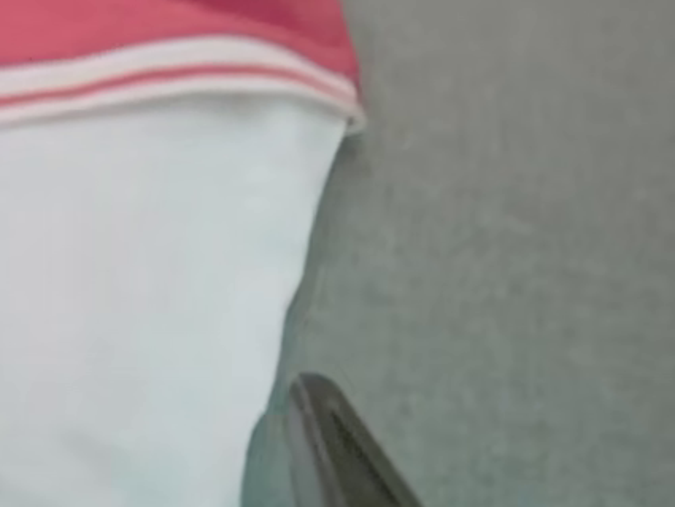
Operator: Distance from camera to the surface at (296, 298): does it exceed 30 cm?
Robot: No.
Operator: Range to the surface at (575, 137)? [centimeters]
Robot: 20.7 cm.
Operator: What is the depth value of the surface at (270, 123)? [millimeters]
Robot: 170 mm.
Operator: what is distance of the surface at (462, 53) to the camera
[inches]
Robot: 8.6 in.
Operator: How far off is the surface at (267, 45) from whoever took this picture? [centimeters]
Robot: 17.9 cm.
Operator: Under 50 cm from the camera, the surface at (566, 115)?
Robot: Yes.
